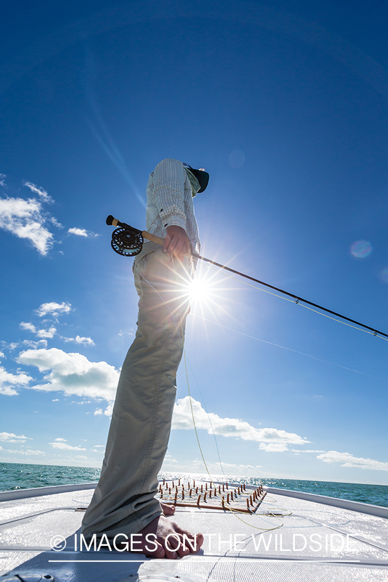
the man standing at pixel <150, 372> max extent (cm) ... 174.1
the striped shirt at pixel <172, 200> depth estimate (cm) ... 198.2
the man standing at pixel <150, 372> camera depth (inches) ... 64.8
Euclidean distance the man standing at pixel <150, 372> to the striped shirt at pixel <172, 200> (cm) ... 92.1
